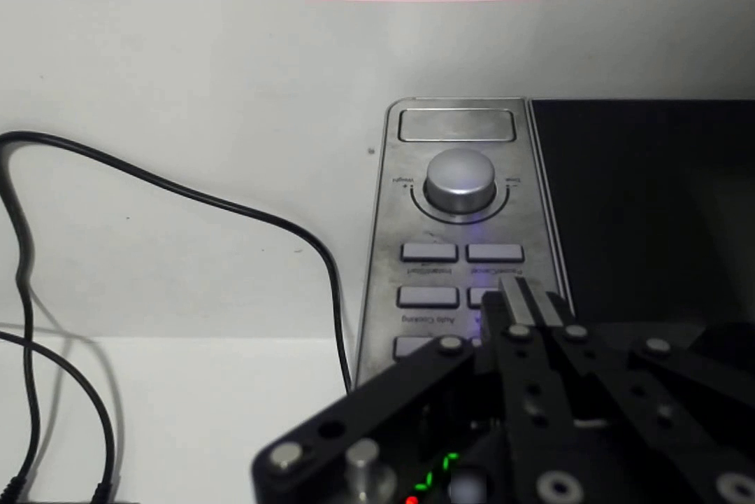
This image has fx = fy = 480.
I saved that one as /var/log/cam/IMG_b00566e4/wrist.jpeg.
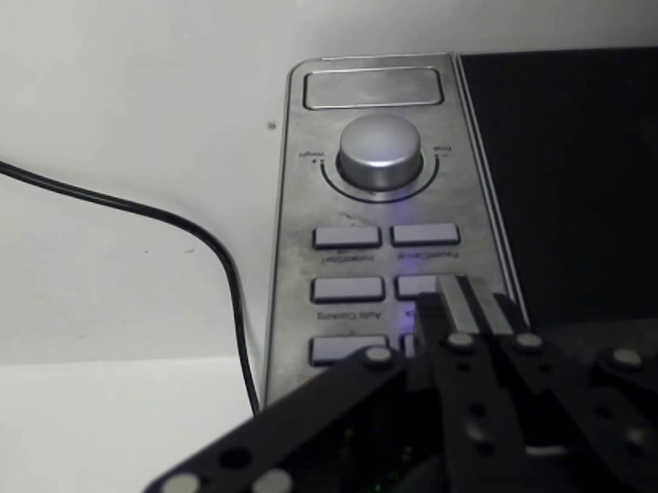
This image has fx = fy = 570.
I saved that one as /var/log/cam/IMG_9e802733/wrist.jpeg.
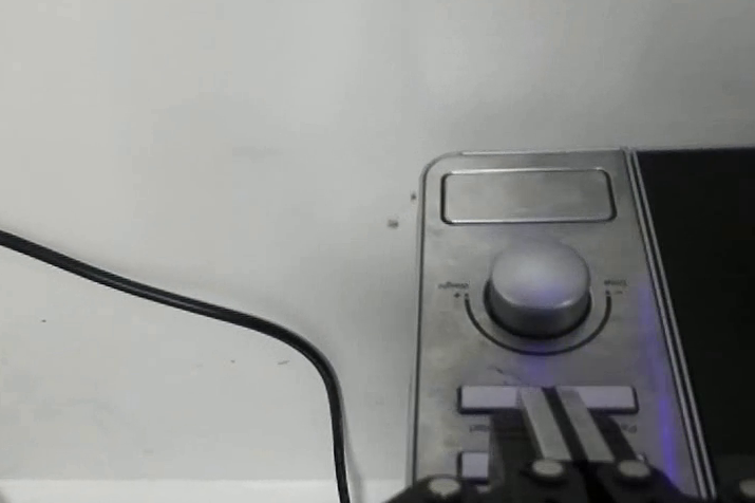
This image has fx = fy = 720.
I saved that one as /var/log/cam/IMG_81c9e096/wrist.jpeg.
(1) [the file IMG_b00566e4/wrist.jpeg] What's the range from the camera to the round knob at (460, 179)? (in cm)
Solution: Its depth is about 20.9 cm.
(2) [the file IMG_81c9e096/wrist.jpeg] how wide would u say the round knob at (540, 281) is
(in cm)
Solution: 3.1 cm
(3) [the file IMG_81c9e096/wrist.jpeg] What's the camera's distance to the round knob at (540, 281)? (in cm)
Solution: That's 21.8 cm.
